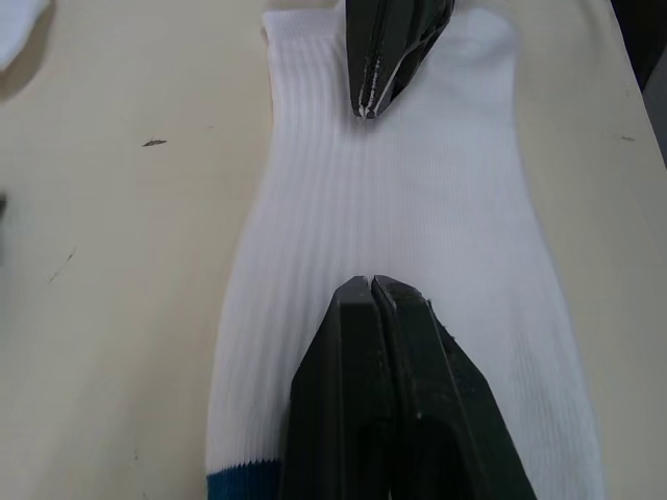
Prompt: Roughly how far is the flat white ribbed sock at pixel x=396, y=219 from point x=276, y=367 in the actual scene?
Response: 0.049 m

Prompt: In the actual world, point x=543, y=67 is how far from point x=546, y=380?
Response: 0.123 m

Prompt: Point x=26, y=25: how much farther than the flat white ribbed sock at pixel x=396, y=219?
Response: 0.068 m

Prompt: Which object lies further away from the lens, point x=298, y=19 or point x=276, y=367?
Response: point x=298, y=19

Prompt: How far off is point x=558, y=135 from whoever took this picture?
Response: 0.134 m

